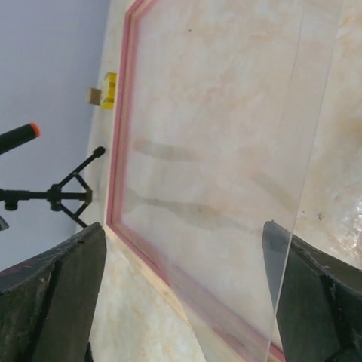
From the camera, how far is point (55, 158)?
0.82 m

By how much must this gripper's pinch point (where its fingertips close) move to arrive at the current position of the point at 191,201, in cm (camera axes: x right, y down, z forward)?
(0.8, -0.3, 14.3)

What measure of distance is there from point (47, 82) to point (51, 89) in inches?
0.78

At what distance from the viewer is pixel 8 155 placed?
775 mm

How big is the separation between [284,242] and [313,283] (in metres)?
0.03

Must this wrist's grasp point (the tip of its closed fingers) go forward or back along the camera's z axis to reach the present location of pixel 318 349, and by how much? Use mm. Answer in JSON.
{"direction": "back", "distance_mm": 64}

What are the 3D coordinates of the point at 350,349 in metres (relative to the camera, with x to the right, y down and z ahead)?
(0.037, 0.036, 0.068)

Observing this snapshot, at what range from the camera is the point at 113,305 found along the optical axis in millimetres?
503

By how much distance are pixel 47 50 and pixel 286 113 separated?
2.212ft

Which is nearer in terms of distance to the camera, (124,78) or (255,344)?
(255,344)

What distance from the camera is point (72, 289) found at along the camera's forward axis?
105 mm

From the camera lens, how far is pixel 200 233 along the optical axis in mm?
275

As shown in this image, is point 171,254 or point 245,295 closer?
point 245,295

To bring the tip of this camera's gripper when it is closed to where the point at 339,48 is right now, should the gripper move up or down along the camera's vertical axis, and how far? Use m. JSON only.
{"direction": "up", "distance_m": 0.088}

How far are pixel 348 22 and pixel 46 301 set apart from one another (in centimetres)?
17.4

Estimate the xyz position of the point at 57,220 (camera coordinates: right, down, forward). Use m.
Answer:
(-0.337, 0.108, 0.898)

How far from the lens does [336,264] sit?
0.09 m

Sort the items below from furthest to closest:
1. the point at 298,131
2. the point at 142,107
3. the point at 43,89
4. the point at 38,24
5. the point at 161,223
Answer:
the point at 43,89 → the point at 38,24 → the point at 142,107 → the point at 161,223 → the point at 298,131

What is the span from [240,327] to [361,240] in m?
0.11

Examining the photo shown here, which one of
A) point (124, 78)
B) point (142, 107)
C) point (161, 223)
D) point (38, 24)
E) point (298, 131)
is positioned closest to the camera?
point (298, 131)

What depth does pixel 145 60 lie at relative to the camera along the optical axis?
433mm

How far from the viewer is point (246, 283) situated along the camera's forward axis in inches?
8.41

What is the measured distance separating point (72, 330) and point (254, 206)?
13.9 cm

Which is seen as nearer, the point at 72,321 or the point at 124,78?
the point at 72,321

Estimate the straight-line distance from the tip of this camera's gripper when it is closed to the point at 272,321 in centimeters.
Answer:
8.9

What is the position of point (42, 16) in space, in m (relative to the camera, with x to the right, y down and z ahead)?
(-0.286, -0.341, 0.682)

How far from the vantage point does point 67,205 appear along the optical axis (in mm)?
639
